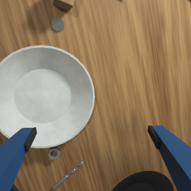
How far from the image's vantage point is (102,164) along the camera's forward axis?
15.10 inches

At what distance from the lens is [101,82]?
34.9 centimetres

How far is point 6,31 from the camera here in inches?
11.46

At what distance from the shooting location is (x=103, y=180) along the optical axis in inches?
15.42

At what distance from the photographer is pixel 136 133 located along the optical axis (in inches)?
15.41

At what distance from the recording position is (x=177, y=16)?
1.199 feet
